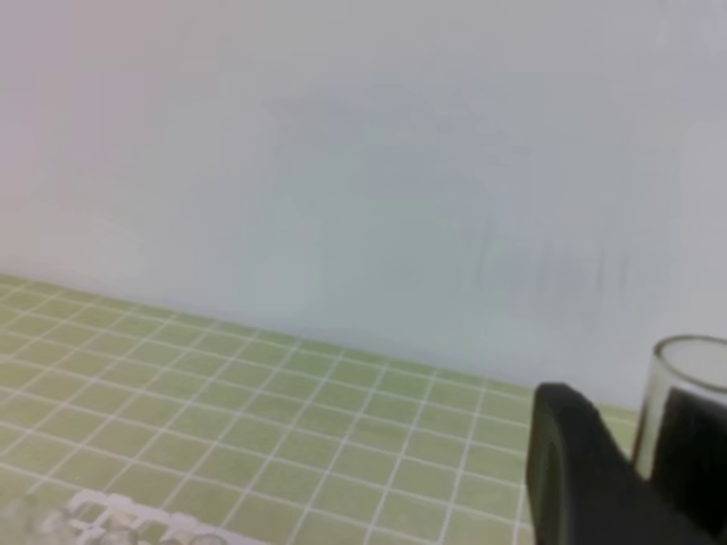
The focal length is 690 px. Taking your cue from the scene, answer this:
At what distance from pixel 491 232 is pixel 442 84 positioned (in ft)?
0.441

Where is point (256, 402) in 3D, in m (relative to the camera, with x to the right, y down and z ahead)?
(-0.084, 0.097, 0.607)

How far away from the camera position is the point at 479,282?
2.088 feet

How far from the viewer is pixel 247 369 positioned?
0.655 metres

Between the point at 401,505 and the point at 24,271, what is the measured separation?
1.772ft

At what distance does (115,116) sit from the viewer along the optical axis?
0.682 meters

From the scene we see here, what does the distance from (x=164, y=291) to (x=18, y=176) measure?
0.198 metres

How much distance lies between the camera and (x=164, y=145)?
2.229 ft

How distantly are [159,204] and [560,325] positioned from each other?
1.352 feet

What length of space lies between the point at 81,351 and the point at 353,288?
10.55 inches

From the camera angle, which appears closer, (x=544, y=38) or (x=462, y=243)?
(x=544, y=38)

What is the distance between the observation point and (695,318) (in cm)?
58.8

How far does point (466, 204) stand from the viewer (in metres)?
0.611

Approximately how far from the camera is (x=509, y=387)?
65.5 cm

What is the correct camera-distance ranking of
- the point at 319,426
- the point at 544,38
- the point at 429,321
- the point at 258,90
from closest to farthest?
the point at 544,38 → the point at 319,426 → the point at 258,90 → the point at 429,321

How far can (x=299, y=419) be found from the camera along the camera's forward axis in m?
0.589

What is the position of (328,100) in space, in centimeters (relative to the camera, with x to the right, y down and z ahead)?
(-2.0, -16.9, 61.0)

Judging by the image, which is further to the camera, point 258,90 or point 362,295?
point 362,295

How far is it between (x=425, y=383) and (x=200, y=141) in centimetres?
31.6

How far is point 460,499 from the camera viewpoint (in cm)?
51.2

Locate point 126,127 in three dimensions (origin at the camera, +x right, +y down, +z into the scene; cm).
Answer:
(-22.1, -16.1, 68.4)

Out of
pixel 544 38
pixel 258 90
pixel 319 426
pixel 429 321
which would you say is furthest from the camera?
pixel 429 321

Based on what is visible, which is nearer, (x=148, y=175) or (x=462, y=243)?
(x=462, y=243)
